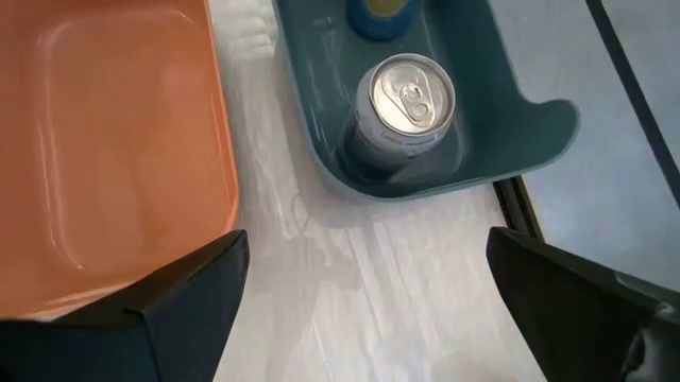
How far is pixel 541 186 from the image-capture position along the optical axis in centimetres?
120.0

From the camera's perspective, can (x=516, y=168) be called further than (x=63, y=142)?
No

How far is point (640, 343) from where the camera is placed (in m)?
0.06

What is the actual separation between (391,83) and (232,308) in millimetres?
164

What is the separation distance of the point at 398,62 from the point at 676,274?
1.54 m

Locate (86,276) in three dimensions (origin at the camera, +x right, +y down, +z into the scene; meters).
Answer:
(-0.201, 0.068, 0.272)

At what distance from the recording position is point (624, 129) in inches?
50.52

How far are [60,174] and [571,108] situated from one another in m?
0.40

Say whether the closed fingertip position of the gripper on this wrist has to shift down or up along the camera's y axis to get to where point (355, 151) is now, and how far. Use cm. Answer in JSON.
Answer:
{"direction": "up", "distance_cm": 5.0}

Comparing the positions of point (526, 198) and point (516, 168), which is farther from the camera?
point (526, 198)

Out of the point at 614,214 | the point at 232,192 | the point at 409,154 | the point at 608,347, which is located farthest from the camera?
the point at 614,214

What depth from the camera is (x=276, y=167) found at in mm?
320

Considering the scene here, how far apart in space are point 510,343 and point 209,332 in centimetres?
31.5

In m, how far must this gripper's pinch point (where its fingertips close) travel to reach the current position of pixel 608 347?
0.06

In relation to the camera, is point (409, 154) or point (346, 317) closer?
point (409, 154)

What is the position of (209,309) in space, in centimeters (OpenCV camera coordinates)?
(-3.0, 2.7, 8.0)

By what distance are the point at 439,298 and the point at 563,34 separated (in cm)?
147.2

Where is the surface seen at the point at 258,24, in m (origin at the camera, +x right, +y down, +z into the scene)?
(-0.080, -0.168, 0.345)

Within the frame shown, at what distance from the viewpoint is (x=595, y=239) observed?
1187 millimetres

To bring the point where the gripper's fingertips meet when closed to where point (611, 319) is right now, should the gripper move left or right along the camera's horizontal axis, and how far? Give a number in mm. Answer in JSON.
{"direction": "right", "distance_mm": 42}

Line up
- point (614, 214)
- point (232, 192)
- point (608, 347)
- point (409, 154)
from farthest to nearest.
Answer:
point (614, 214) → point (232, 192) → point (409, 154) → point (608, 347)

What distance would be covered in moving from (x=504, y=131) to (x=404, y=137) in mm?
141

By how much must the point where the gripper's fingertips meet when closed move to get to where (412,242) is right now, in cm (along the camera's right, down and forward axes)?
(5.8, 2.8, 21.0)

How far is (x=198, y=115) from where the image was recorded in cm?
31.4

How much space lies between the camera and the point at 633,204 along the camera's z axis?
1228mm

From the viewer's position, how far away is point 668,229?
1.22 meters

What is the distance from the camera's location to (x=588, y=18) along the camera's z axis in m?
1.36
